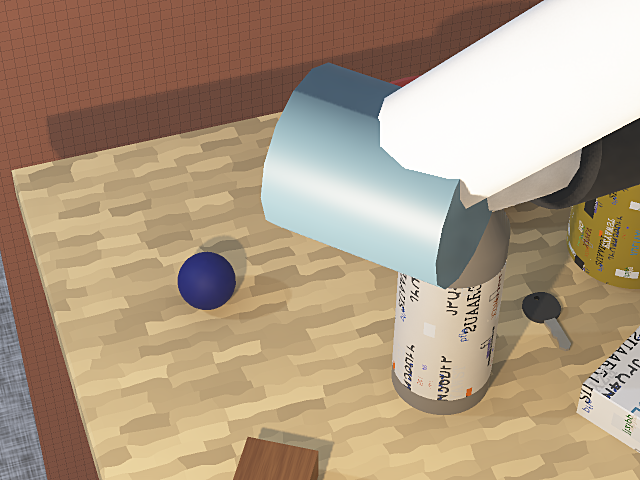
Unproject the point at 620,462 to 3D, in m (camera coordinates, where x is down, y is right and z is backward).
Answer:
(0.140, 0.189, -0.930)

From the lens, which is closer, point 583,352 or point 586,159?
point 586,159

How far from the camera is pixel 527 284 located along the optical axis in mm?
1038

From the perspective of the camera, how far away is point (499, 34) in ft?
1.448

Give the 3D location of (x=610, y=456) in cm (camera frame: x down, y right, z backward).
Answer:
(13.6, 18.3, -93.3)

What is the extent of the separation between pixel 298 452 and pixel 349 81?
0.459 metres

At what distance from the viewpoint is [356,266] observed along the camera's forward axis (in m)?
1.048

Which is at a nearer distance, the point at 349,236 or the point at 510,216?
the point at 349,236

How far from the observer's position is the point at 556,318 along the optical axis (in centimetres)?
101.4

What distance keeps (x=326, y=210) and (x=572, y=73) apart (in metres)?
0.096

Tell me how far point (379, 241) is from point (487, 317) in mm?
442

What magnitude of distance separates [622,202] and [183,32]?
534mm

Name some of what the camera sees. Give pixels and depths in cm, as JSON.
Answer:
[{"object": "ball", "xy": [206, 281], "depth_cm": 99.0}]

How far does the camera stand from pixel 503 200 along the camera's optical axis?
0.503m

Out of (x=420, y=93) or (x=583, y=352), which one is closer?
(x=420, y=93)

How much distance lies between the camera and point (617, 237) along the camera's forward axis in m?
0.997

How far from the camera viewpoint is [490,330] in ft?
3.001

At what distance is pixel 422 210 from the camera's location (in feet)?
1.500
